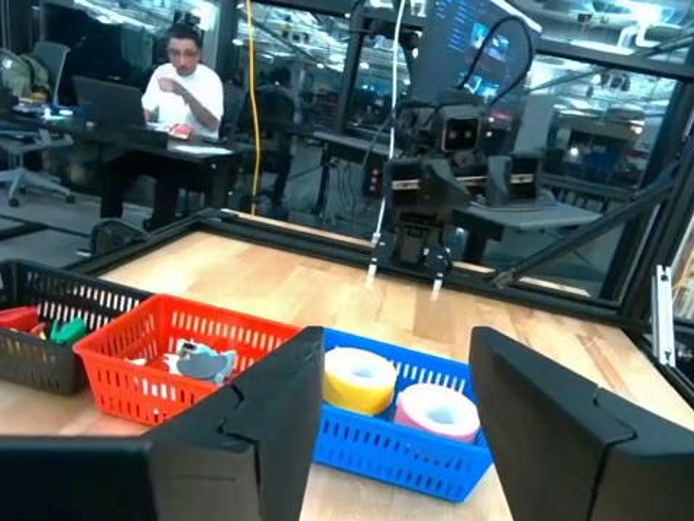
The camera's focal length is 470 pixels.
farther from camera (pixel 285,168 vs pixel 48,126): Pixel 285,168.
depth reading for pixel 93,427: 0.33 m.
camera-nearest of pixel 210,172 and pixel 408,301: Pixel 408,301.
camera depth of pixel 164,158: 2.39 m.
